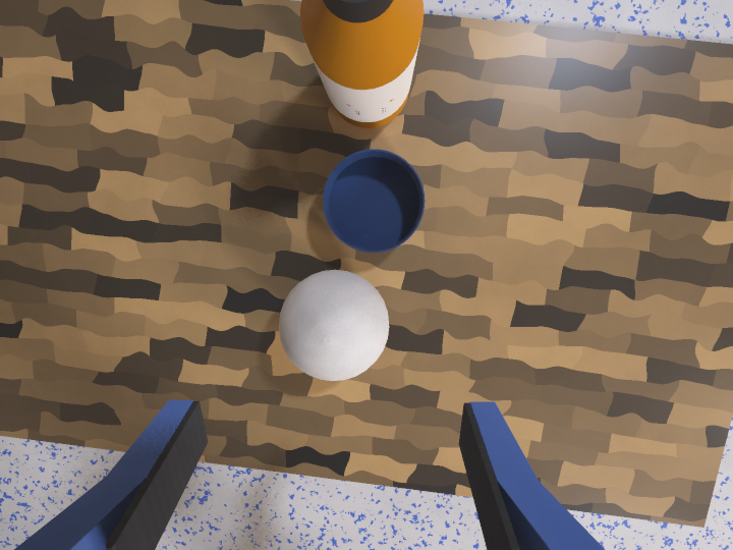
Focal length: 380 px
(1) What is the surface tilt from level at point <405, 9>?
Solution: 61°
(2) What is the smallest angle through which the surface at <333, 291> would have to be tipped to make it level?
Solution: 48°
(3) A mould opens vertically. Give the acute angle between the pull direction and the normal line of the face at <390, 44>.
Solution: 61°
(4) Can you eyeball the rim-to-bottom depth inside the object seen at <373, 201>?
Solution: 2.1 cm
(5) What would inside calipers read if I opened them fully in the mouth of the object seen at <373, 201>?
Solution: 5.9 cm
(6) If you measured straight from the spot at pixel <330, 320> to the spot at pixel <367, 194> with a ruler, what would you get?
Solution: 9.3 cm
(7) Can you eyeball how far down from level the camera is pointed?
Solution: 82°
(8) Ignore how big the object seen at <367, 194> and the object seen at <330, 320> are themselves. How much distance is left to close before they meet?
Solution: 1.4 cm
